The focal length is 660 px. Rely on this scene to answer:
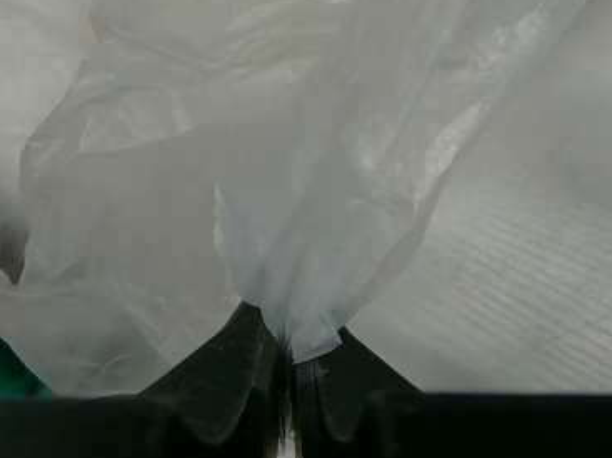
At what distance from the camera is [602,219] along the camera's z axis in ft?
0.626

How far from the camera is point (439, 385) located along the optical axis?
199mm

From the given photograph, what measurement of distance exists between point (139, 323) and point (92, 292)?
2.3 centimetres

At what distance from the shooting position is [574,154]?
0.199 meters

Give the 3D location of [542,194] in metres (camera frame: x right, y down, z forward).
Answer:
(0.071, -0.011, 0.200)

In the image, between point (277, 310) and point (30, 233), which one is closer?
point (277, 310)

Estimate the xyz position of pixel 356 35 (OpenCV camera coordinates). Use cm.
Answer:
(1.8, -6.9, 23.2)

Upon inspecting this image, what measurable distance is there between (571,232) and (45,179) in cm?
19.5

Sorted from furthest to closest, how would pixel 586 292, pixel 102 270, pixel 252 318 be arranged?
pixel 102 270
pixel 586 292
pixel 252 318

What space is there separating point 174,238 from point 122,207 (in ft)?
0.086

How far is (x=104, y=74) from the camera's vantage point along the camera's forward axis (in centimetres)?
27.0

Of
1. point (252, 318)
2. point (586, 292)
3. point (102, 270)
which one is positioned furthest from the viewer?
point (102, 270)

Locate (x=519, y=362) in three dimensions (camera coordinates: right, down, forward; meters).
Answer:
(0.061, 0.038, 0.191)

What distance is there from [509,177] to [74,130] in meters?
0.171

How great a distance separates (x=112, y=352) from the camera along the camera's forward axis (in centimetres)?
22.8

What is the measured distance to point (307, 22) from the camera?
0.245 m

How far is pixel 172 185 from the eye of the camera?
24.3 cm

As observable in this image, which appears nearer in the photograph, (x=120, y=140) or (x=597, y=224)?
(x=597, y=224)

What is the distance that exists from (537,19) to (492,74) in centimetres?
2.2

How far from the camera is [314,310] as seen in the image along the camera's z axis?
0.120 meters

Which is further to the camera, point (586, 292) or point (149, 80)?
point (149, 80)

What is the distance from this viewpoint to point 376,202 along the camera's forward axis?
20.9 cm

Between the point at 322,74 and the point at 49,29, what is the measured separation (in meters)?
0.149
